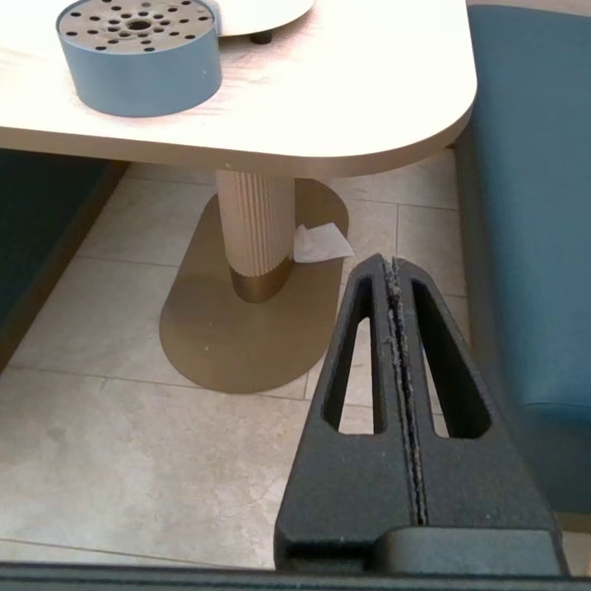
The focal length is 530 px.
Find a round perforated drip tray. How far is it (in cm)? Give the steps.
Position in the image: (108, 25)
Opposite edges: (58, 27), (213, 27)
Size in pixels = 213 - 58 = 155 px
Real size: about 11.5 cm
Distance = focal length * real size / size in pixels = 530 * 11.5 / 155 = 39.3 cm
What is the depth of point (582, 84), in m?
1.065
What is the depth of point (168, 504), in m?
0.926
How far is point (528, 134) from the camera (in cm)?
94.1
